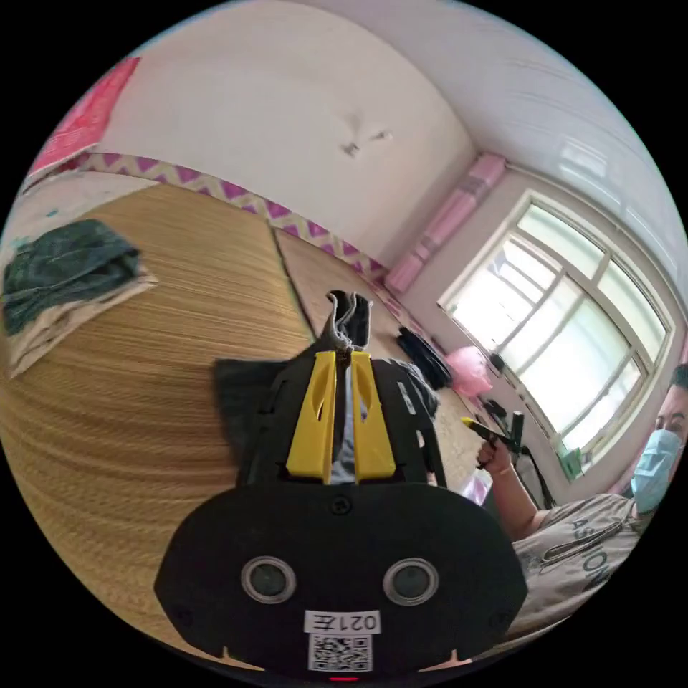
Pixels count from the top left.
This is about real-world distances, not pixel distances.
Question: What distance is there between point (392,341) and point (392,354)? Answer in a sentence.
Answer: distance from point (392,341) to point (392,354) is roughly 0.138m

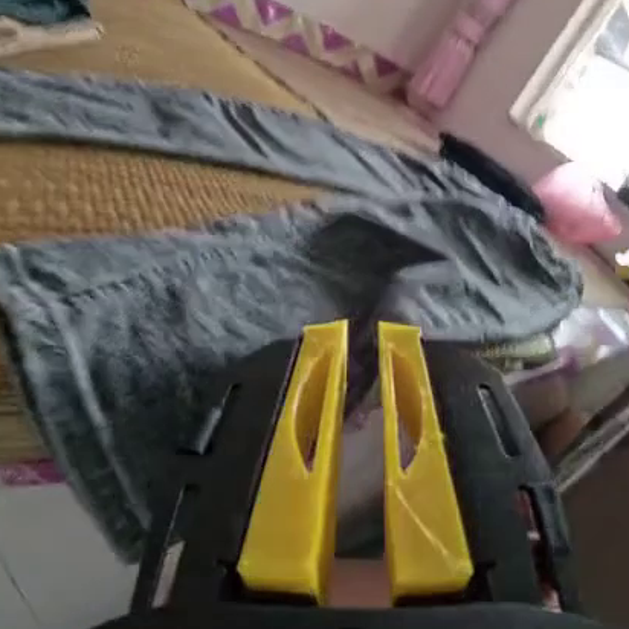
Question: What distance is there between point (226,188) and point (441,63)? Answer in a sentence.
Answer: distance from point (226,188) to point (441,63) is roughly 2.192m

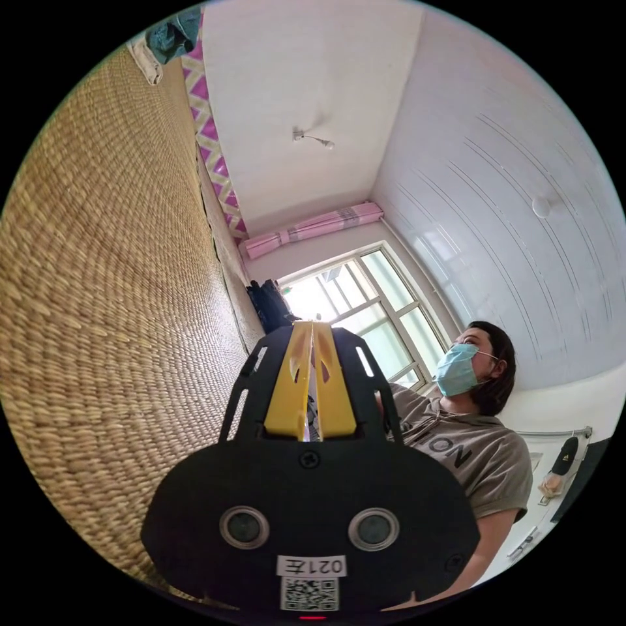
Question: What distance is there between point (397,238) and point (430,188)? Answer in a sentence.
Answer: distance from point (397,238) to point (430,188) is roughly 0.927m

